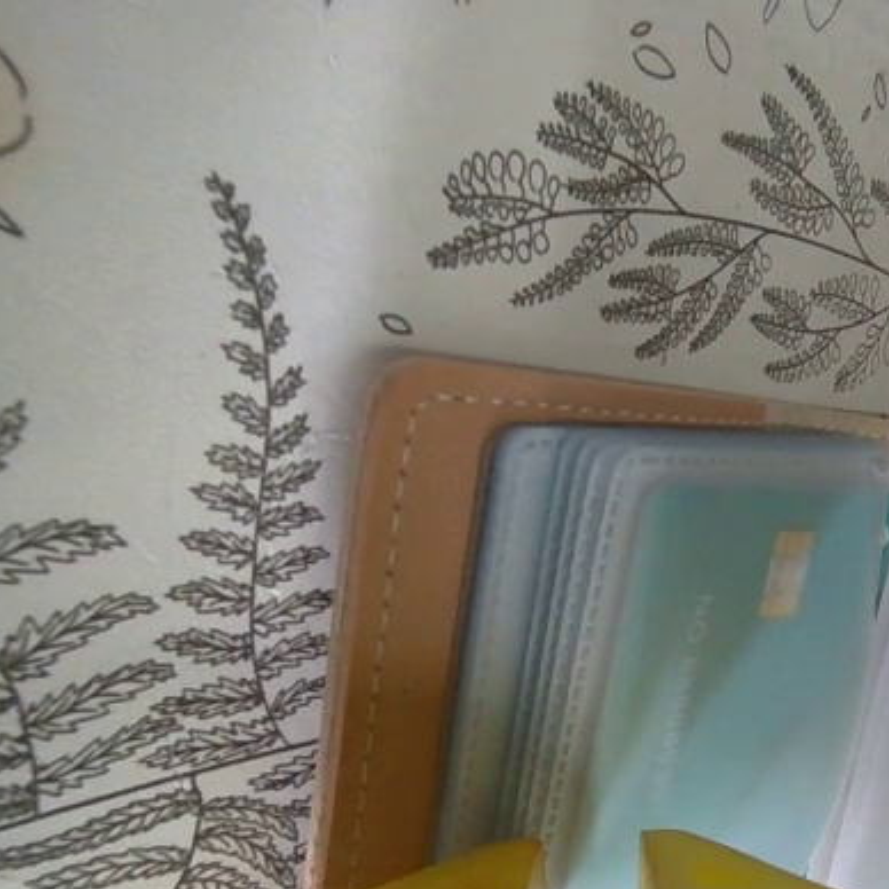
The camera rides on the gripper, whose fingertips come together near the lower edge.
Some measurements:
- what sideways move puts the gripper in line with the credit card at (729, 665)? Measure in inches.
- Right: 0.6 in.
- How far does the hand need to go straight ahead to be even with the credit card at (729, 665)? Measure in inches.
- 0.8 in.
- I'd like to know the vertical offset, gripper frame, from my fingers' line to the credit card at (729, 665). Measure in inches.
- Up: 0.6 in.
